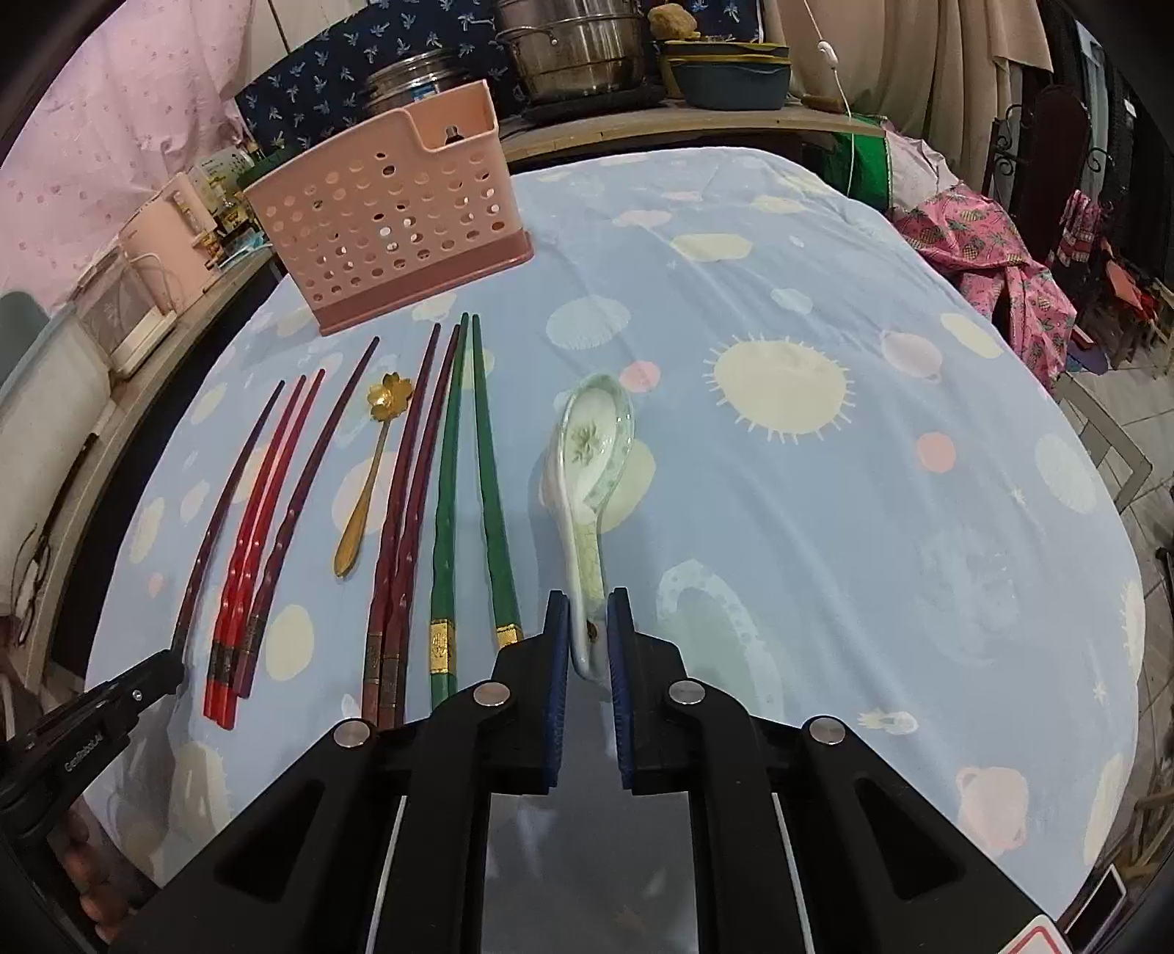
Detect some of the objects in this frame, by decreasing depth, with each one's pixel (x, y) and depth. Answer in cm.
- pink plastic basket: [413, 202]; 24.3 cm
- gold flower spoon: [387, 399]; 22.2 cm
- dark red chopstick: [262, 604]; 16.7 cm
- dark red chopstick: [386, 568]; 16.4 cm
- green chopstick: [505, 613]; 14.7 cm
- bright red chopstick: [224, 701]; 13.9 cm
- green chopstick: [442, 679]; 13.5 cm
- dark red chopstick: [390, 711]; 13.0 cm

